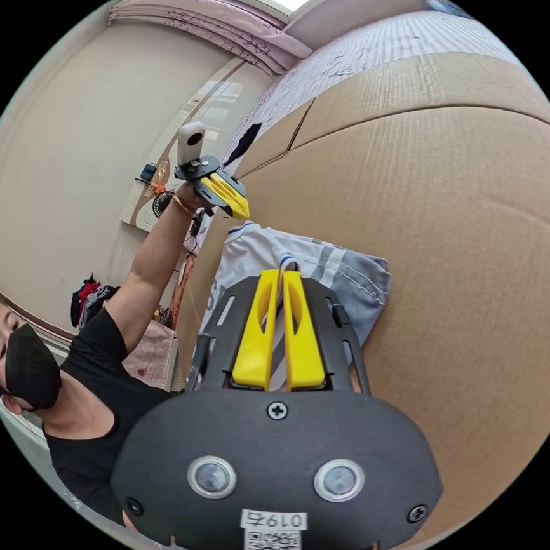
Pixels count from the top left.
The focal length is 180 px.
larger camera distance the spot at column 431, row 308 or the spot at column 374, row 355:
The spot at column 374, row 355.
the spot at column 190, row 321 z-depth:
76.9 centimetres.
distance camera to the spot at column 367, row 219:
21.7 centimetres.
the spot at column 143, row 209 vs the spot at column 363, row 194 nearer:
The spot at column 363, row 194.
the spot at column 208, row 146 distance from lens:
151.6 centimetres.
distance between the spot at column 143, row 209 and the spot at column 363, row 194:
191.3 centimetres.
